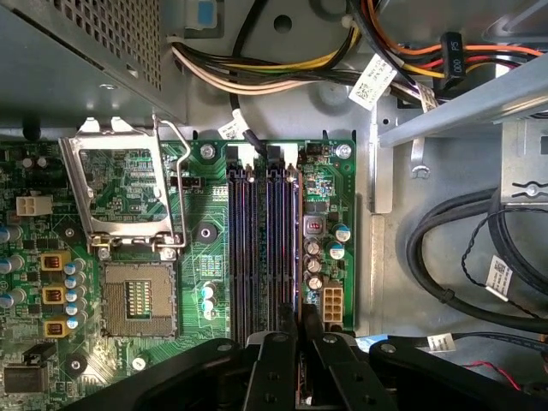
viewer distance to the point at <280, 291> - 17 cm
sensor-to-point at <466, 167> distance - 19 cm
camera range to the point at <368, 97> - 16 cm
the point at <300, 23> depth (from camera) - 18 cm
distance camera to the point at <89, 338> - 19 cm
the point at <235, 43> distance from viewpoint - 18 cm
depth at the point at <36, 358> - 18 cm
